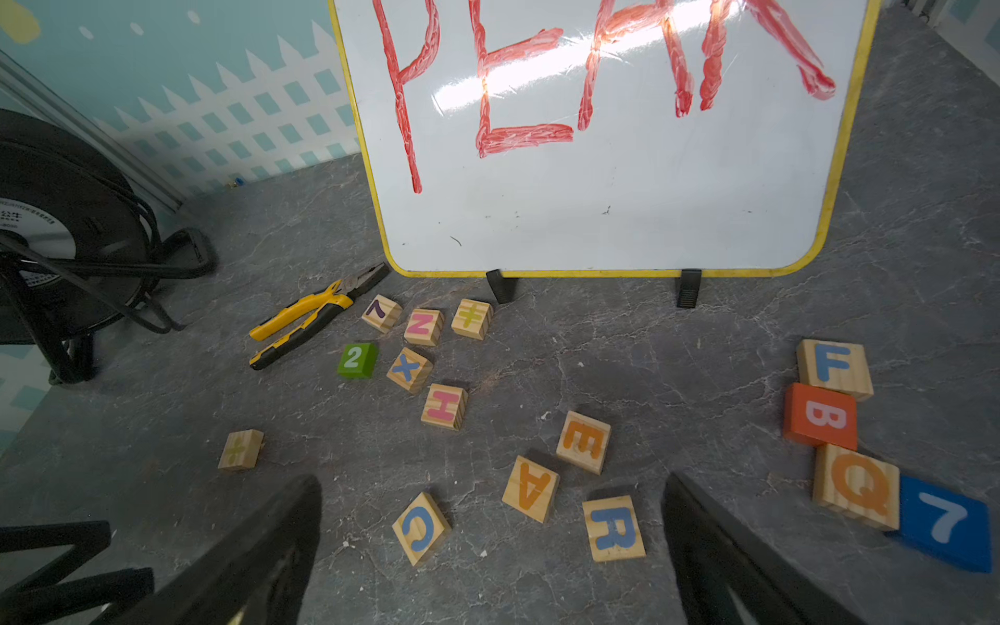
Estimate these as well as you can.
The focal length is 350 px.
Q1. Please provide the x, y, z coordinates, in cm, of the blue letter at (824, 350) in a frame centered at the closed fingertips of the gripper and aligned with the camera (x right, y down, z forward).
A1. [21.2, -2.2, 12.8]

